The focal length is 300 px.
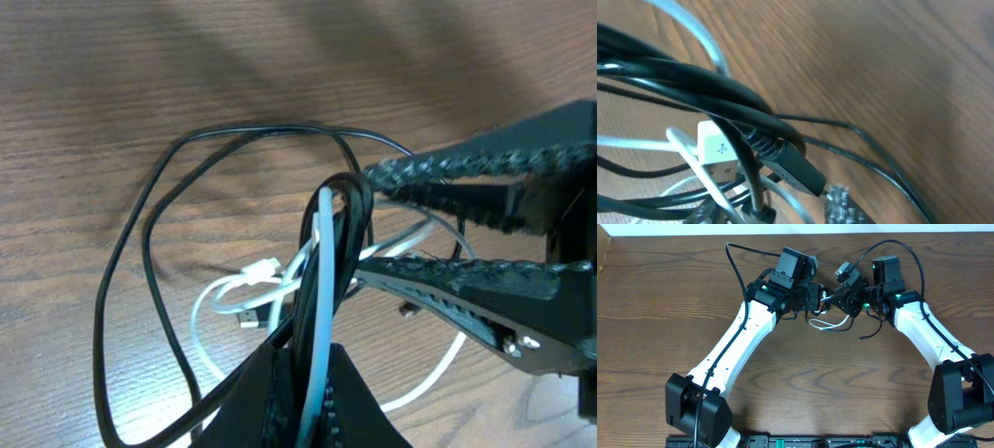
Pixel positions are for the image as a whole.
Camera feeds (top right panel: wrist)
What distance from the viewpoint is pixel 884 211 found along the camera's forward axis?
0.739ft

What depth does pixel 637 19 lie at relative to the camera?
13.05 inches

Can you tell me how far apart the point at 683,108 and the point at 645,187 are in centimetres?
7.8

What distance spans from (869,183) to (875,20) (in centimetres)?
15.6

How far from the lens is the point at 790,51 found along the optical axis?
29.0cm

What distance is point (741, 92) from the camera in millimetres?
74

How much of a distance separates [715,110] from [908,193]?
0.648 ft

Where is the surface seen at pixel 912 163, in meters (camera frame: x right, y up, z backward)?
(0.089, -0.040, -0.237)

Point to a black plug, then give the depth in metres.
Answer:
[792,168], 0.092 metres

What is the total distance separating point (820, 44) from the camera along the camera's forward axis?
290 millimetres

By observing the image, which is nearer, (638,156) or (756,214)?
(756,214)

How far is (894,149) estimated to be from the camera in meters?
0.243

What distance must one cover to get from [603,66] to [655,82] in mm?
12

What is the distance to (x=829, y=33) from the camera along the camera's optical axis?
29.4 centimetres

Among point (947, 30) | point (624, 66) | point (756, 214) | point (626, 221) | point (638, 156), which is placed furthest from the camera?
point (947, 30)

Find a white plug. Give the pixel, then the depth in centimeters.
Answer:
(717, 146), 9.1 centimeters

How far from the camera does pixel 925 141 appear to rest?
24.4cm

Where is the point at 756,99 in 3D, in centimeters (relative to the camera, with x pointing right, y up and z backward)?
(-1.0, 0.3, -7.8)

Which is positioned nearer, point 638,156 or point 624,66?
point 624,66
